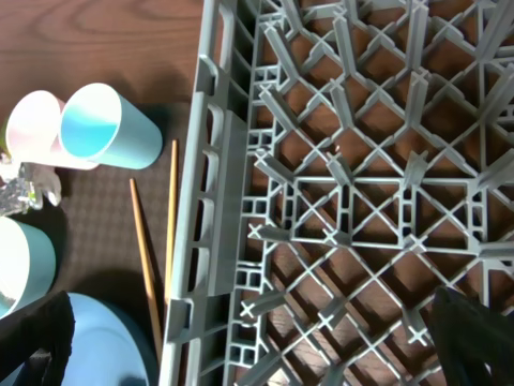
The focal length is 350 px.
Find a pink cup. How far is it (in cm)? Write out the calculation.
Location: (34, 122)
Endpoints: (21, 100), (58, 167)
Size in pixels = √((58 − 21)² + (167 − 100)²) = 77 px
True size ≈ 8.1 cm
Distance = focal length × true size / size in pixels = 350 × 8.1 / 77 = 36.8 cm
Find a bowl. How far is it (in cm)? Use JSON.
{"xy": [8, 252], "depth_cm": 43.2}
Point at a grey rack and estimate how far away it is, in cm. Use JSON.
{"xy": [227, 294], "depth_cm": 31.5}
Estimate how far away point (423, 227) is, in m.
0.28
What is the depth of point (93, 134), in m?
0.36
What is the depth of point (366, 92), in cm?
31.6
